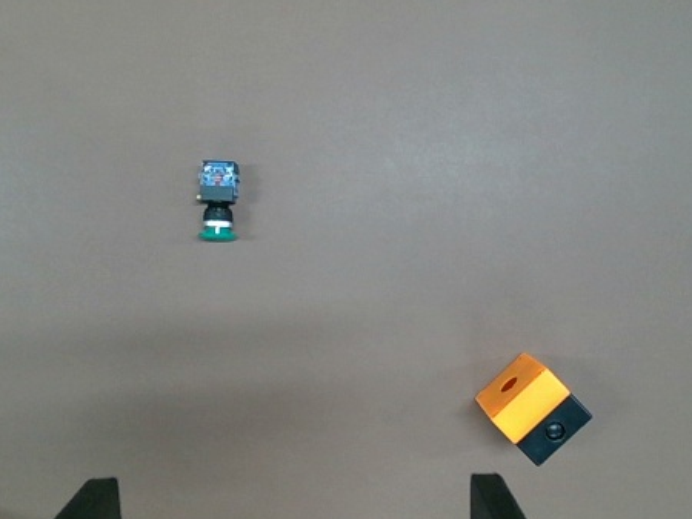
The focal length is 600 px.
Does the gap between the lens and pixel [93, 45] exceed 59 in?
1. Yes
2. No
2
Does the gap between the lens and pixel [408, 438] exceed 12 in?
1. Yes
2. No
1
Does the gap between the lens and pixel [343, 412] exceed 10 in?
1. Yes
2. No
1
